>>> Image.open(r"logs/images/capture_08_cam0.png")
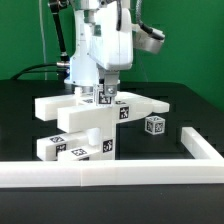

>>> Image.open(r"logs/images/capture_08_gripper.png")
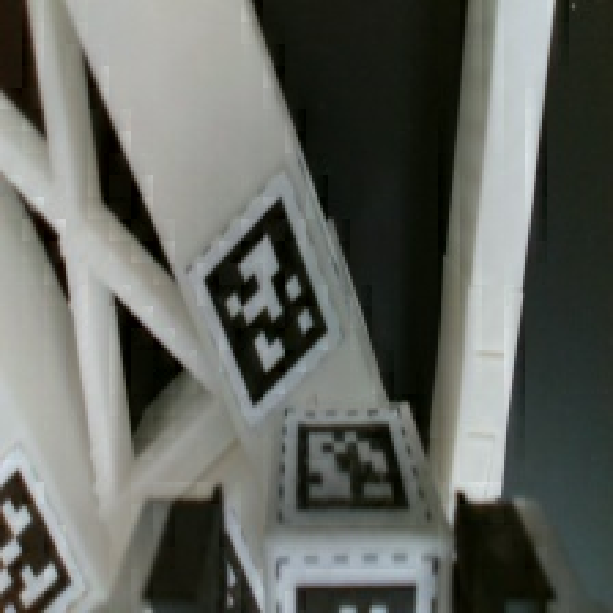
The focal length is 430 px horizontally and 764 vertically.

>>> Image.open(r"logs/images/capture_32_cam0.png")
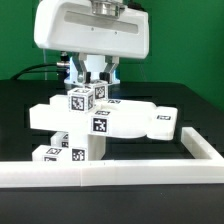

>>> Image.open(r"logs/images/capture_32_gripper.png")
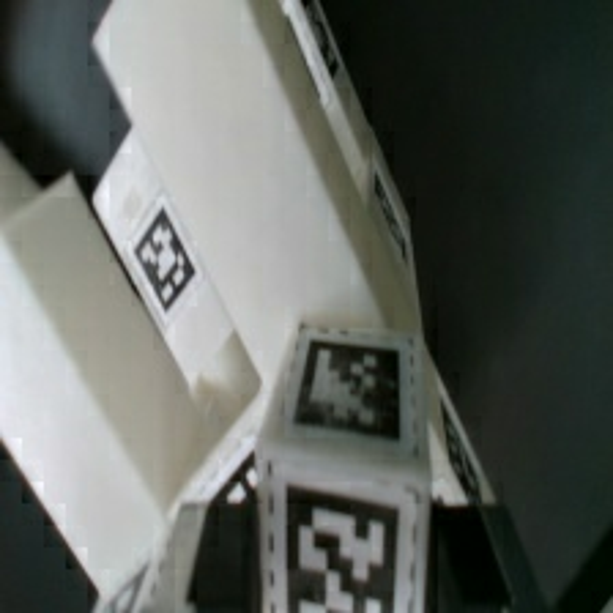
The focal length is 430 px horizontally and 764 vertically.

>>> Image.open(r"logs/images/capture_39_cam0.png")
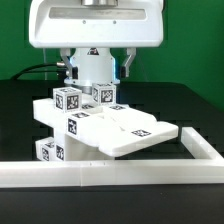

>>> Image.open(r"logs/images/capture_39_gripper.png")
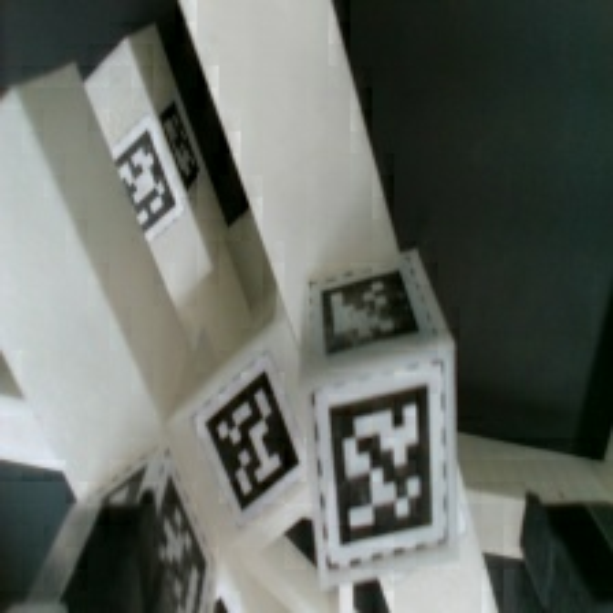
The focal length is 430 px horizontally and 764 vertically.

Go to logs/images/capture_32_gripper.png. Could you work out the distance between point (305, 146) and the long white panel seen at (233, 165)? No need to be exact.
2 cm
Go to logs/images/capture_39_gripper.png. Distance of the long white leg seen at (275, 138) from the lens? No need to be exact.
11 cm
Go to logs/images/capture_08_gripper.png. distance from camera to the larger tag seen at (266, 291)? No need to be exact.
10 cm
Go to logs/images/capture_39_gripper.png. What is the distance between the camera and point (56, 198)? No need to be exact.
11 cm
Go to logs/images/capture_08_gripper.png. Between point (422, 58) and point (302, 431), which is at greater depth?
point (422, 58)
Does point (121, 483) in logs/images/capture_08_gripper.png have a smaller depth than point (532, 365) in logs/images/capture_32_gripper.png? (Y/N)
Y
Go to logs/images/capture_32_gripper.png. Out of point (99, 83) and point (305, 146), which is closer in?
point (305, 146)
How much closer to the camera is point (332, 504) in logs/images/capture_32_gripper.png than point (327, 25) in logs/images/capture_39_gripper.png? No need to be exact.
3 cm
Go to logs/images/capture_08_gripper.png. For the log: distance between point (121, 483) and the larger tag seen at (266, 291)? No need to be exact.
5 cm
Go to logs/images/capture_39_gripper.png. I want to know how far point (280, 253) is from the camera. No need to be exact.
11 cm
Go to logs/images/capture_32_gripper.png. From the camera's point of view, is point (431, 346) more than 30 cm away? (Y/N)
N
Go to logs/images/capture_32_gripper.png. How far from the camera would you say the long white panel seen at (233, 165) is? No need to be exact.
10 cm
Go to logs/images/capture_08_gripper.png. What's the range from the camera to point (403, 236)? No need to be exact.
19 cm
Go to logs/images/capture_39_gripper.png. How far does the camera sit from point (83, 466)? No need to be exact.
12 cm
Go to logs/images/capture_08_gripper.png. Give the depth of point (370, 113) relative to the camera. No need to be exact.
19 cm
